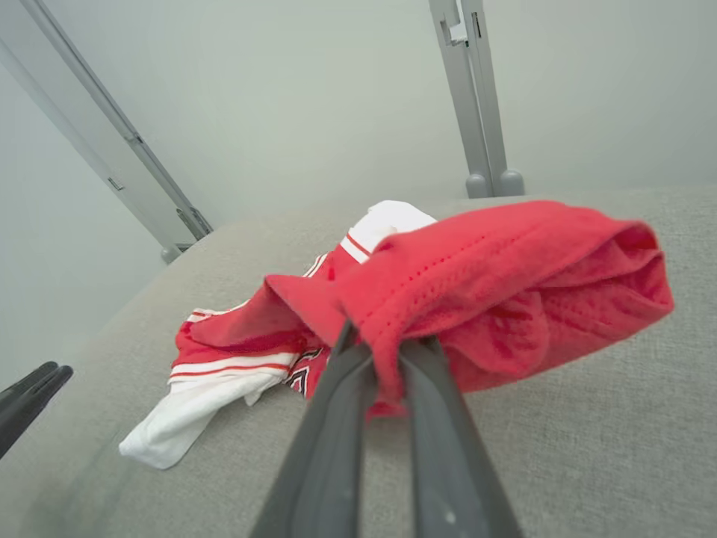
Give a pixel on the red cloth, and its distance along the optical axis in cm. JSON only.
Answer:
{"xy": [493, 291], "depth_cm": 9.3}

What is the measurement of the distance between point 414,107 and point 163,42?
1.994 feet

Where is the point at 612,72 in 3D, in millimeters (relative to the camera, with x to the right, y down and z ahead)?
(355, -275, 489)

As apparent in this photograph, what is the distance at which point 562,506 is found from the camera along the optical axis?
0.556ft

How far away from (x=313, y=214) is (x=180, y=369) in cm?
27.9

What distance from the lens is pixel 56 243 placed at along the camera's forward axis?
2.700 feet

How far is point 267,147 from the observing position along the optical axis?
2.972 ft

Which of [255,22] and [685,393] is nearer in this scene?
[685,393]

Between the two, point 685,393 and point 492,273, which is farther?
point 685,393

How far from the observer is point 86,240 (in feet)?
2.853

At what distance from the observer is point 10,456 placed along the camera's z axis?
1.326 ft

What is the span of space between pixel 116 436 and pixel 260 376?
17.3cm

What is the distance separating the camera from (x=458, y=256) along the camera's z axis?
3.73 inches

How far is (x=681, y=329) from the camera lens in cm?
20.7

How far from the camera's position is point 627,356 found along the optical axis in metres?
0.208

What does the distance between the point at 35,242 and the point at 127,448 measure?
2.479ft

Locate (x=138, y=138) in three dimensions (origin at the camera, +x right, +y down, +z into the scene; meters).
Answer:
(-0.662, -0.393, 1.119)

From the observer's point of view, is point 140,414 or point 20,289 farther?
point 20,289
